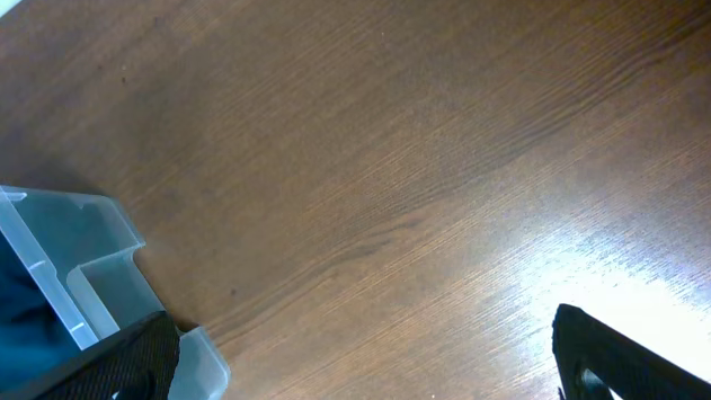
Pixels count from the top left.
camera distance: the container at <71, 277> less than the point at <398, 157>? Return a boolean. True
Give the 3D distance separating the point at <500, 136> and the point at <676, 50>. 17.5 centimeters
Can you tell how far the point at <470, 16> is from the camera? 34.9 centimeters
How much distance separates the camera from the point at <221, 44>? 36.6 centimeters
